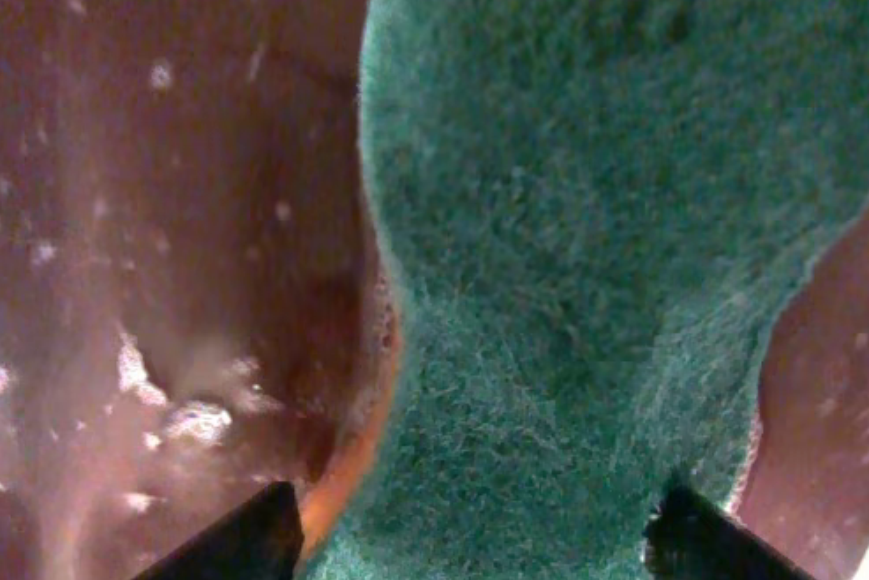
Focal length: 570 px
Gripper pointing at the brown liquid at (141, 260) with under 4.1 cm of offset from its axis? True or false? false
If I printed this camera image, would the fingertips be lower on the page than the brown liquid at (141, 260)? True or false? true
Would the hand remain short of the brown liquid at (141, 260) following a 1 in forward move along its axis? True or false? false
